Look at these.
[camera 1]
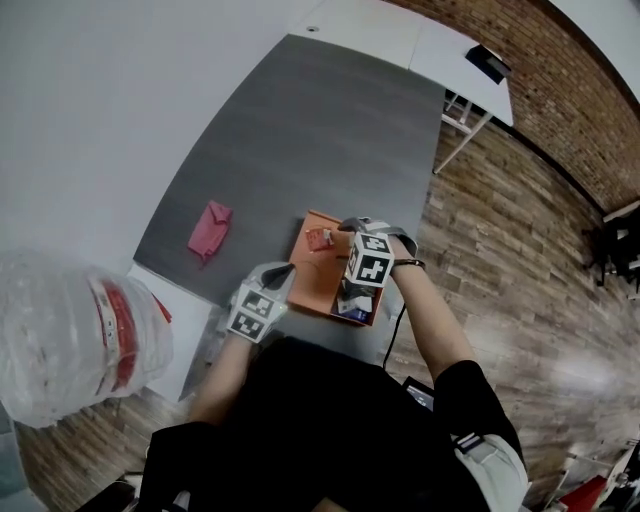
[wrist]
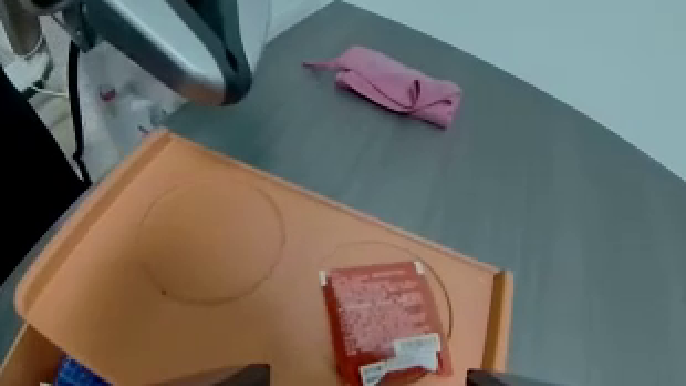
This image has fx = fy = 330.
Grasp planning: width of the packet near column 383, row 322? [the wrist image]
5.5 cm.
